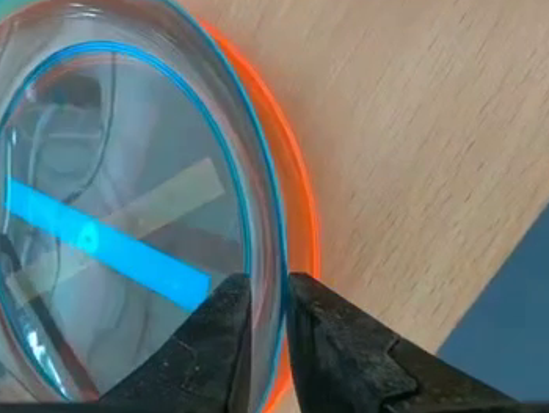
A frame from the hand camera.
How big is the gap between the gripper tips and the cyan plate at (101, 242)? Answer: 8.2 cm
